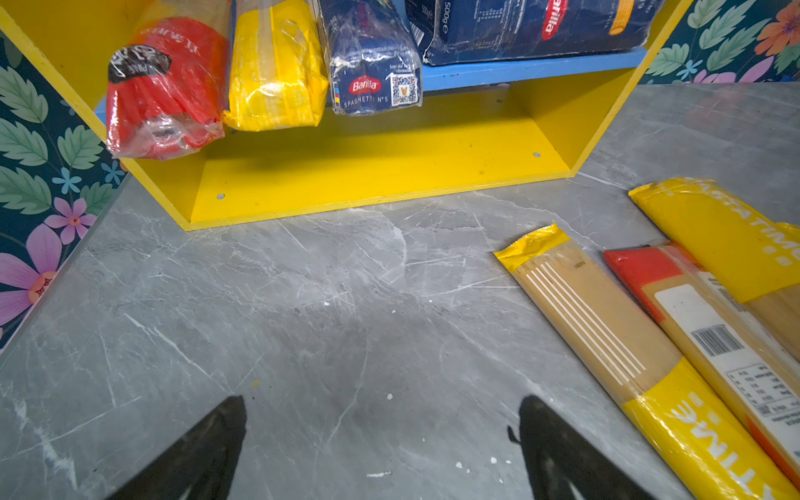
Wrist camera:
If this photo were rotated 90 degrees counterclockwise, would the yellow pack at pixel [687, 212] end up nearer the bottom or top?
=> Top
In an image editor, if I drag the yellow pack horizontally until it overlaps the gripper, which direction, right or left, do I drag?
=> Left
